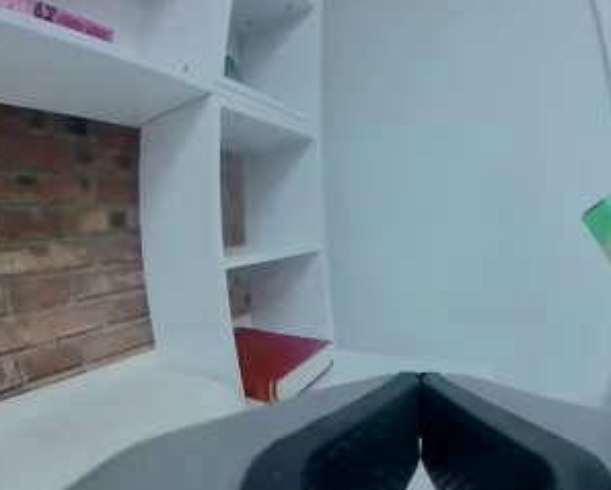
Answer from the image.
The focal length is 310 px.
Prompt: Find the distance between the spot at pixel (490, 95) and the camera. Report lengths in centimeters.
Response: 71.6

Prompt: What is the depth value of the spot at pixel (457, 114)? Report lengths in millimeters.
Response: 778

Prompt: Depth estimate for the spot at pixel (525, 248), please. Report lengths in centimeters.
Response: 70.3

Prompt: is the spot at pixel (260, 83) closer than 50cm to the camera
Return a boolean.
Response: False

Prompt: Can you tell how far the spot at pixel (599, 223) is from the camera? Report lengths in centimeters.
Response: 13.1

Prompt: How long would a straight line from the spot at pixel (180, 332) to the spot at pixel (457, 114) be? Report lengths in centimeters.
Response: 87.0

